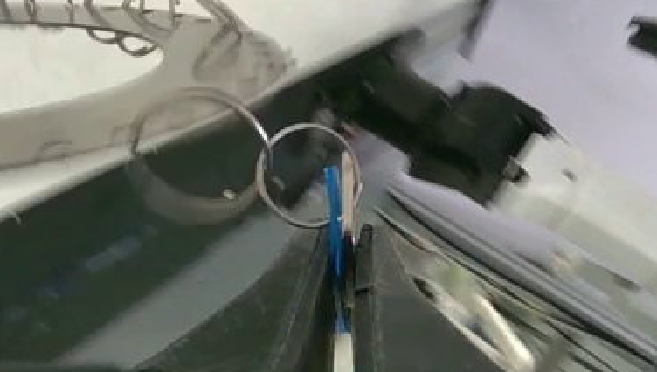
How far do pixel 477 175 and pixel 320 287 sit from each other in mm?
465

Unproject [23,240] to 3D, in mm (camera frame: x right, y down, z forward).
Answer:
(-133, 23, 341)

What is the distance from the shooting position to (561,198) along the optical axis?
1.795 feet

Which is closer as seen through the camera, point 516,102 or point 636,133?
point 516,102

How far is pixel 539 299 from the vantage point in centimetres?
94.9

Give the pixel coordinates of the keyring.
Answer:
(262,170)

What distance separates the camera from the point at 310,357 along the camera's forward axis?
9.1 centimetres

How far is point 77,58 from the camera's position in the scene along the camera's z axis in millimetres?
305

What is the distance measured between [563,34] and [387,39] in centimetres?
29.9

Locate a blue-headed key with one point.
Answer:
(334,220)

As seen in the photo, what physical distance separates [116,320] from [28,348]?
0.08 metres

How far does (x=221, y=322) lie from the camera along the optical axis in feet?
0.31

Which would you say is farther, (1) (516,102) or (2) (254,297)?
(1) (516,102)

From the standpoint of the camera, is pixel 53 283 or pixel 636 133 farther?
pixel 636 133

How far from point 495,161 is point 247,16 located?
23.6 centimetres

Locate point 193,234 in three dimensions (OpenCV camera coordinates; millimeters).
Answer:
(-87, 31, 502)

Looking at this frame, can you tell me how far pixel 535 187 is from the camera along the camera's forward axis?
0.55 metres

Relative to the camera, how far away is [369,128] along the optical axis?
0.62 m

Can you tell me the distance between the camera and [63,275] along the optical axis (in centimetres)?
38.7
